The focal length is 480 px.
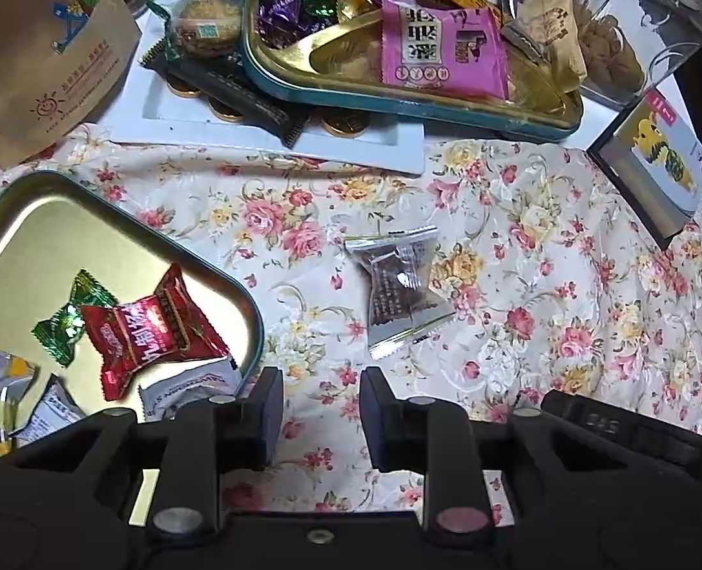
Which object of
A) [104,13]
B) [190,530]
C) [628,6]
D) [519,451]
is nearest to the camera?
[190,530]

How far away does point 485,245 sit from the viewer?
0.35 m

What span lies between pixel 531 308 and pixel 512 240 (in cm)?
5.4

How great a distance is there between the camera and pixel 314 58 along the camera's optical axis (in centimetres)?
28.9

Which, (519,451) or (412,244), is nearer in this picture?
(519,451)

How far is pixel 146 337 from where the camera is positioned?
9.95 inches

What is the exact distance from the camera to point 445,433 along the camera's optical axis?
89mm

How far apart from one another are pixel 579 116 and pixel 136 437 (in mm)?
415

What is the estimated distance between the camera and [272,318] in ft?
0.99

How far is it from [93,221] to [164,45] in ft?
0.43

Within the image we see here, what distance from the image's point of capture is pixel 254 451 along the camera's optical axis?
0.318 ft

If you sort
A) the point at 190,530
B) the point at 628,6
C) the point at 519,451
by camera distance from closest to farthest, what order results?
the point at 190,530
the point at 519,451
the point at 628,6

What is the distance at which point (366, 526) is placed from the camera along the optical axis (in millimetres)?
62

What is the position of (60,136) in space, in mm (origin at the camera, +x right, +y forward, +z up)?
(-205, 285, 104)

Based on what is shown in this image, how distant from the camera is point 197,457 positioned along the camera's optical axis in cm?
7.7

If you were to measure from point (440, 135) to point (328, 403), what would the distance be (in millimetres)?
216

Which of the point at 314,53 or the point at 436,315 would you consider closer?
the point at 314,53

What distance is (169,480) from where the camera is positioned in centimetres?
6.9

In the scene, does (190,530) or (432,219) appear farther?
(432,219)

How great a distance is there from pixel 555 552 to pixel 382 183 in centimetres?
31.0

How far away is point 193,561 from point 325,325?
0.847 feet

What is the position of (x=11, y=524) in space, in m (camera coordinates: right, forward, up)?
(-0.047, 0.049, -0.035)

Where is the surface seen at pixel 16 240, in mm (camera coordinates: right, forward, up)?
(-229, 273, 29)
